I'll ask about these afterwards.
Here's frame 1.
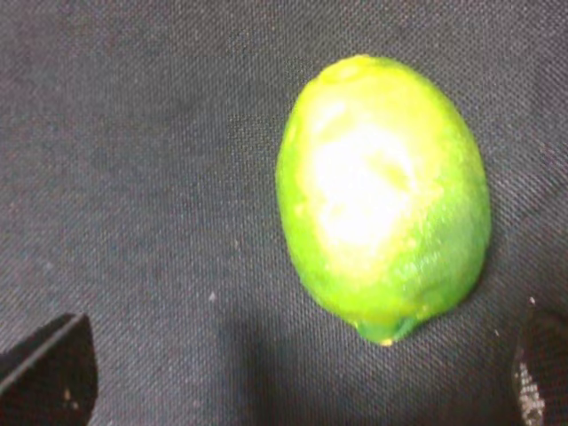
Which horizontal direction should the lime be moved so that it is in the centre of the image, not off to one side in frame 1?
Left

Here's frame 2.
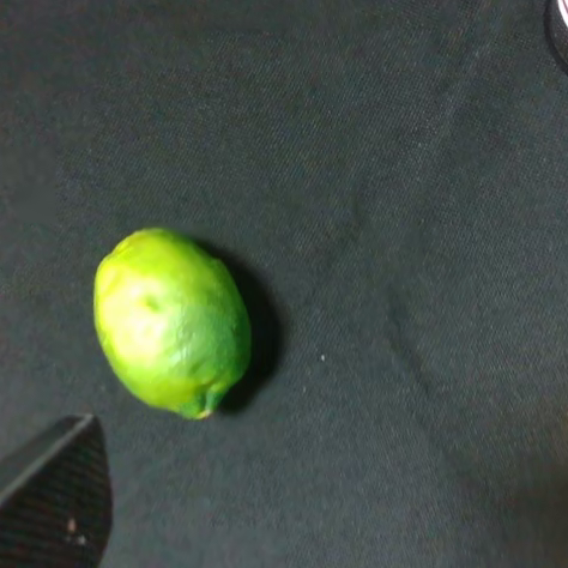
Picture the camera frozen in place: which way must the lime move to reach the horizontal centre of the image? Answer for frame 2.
Right

